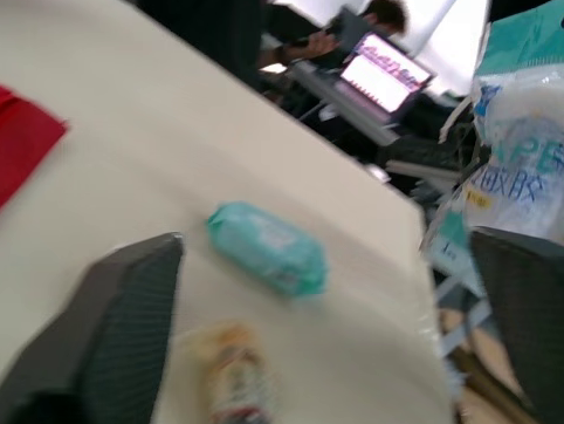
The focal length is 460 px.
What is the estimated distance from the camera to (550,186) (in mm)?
152

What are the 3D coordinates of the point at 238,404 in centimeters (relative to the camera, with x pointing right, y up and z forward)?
(-2.0, -8.7, 20.8)

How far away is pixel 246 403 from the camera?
8.30 inches

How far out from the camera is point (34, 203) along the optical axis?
24.0 centimetres

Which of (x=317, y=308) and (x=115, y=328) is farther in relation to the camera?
(x=317, y=308)

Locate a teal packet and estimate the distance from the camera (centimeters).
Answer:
[266,251], 29.8 centimeters

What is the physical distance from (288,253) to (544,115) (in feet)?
0.604

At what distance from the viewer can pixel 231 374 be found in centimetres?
21.3

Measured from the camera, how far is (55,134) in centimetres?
27.5

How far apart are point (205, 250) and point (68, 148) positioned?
0.109 metres

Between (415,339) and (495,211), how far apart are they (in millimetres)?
218

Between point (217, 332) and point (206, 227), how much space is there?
0.323ft

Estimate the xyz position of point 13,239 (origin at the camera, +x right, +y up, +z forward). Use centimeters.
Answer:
(-12.6, -1.3, 21.4)

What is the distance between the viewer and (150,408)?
7.9cm

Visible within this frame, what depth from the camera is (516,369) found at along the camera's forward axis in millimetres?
85

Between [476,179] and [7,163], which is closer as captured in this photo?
[476,179]

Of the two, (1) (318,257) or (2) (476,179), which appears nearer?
(2) (476,179)

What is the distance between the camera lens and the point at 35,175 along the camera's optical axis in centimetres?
25.6
